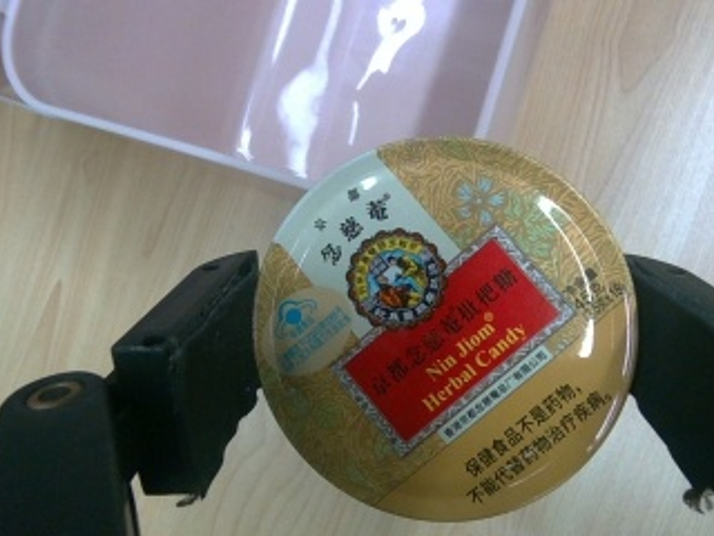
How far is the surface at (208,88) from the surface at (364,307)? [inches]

~8.2 inches

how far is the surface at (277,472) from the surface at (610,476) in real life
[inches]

~6.7 inches

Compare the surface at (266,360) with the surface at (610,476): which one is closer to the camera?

the surface at (266,360)

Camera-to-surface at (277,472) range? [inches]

~10.6 inches

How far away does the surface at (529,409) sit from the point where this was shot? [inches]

~3.2 inches

